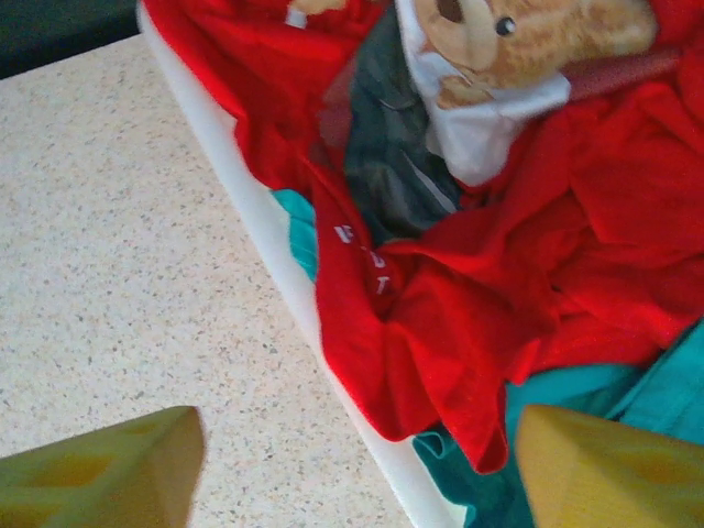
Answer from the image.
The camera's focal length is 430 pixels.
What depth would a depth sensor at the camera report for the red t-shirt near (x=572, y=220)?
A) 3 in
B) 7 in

B) 7 in

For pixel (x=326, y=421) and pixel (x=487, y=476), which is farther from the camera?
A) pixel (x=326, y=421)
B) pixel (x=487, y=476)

A) pixel (x=326, y=421)

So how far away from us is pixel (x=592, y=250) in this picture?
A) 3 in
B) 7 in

B) 7 in

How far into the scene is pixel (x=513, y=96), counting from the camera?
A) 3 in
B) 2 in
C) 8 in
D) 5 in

C) 8 in

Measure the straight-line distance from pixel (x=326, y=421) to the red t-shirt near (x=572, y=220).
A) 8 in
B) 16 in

A) 8 in

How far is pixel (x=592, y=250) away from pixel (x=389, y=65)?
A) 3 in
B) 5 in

B) 5 in

